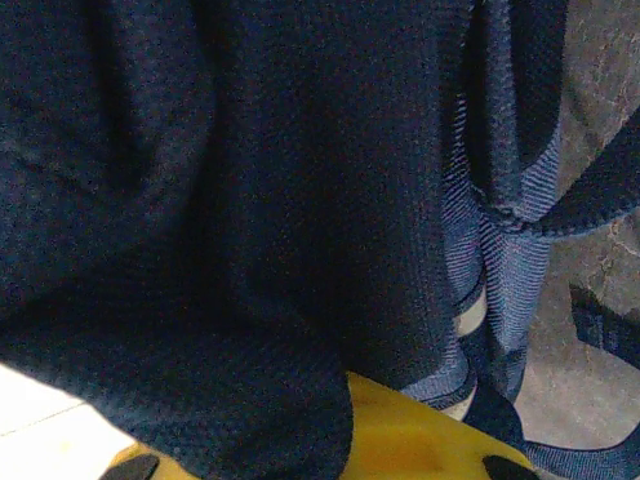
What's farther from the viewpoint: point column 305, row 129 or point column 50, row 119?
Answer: point column 305, row 129
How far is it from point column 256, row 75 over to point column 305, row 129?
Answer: 1.4 centimetres
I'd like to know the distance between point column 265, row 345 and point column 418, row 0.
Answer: 5.3 centimetres
